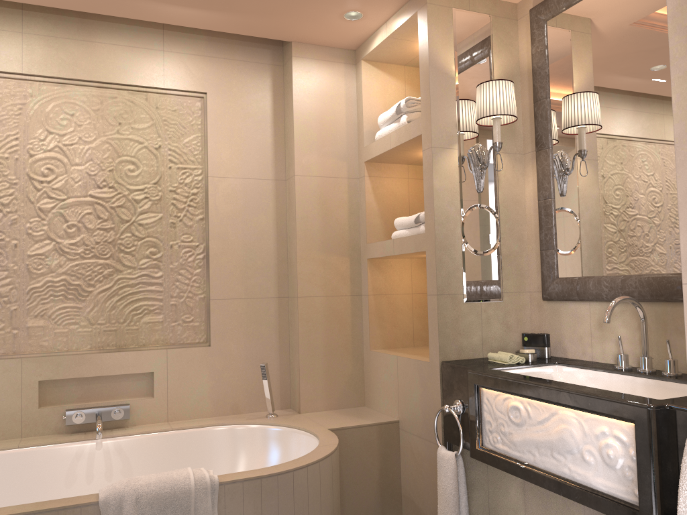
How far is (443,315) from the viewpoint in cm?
255

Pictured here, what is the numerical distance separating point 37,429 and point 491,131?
248 cm

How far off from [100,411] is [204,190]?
1193 mm

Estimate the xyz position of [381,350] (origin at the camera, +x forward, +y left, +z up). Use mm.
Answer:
(3145, -200, -491)

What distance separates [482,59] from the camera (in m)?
2.70

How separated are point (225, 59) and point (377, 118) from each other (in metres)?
0.87

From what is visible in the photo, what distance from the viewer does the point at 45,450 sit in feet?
8.50

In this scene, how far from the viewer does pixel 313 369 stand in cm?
311

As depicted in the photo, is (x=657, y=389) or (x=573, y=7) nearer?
(x=657, y=389)

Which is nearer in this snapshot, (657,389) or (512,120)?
(657,389)

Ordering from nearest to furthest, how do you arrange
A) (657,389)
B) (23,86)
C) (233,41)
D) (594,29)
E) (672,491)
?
(672,491), (657,389), (594,29), (23,86), (233,41)

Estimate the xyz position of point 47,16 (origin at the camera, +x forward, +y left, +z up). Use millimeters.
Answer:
(2845, 1413, 1153)

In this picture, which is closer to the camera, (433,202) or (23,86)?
(433,202)

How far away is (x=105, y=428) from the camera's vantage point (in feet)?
9.31

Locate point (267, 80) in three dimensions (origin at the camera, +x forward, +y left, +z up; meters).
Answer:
(3.26, 0.42, 0.97)

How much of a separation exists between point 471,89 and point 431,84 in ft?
0.68

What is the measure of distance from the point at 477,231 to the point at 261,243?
117 cm

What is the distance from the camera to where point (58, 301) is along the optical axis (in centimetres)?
281

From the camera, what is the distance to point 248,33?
306 centimetres

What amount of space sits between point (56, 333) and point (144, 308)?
41 centimetres

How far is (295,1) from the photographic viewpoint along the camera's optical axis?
8.96ft

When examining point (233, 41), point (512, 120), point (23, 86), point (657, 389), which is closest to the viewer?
point (657, 389)

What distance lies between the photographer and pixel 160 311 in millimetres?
2992
